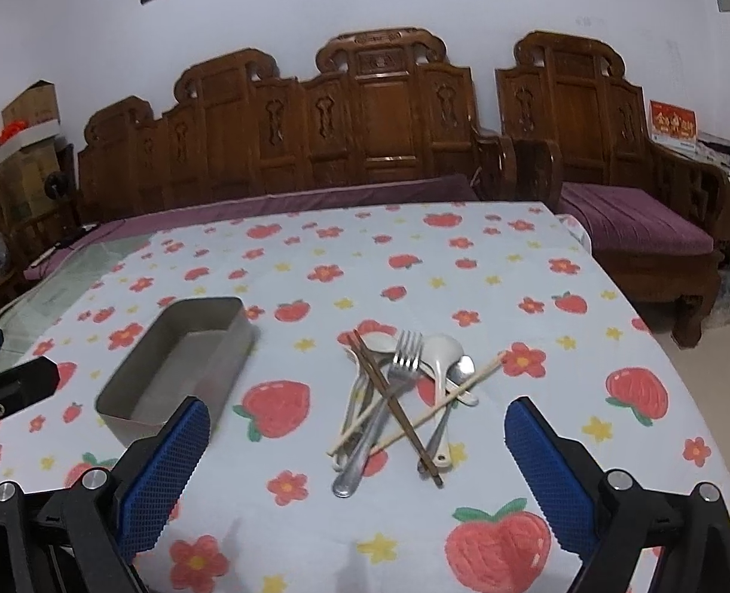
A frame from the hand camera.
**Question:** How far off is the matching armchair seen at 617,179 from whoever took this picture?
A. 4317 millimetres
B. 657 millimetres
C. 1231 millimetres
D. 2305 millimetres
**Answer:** C

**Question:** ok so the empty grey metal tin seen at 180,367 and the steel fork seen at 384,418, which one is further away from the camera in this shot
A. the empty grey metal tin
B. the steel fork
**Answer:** A

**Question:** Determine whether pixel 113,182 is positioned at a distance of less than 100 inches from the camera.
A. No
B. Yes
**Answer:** B

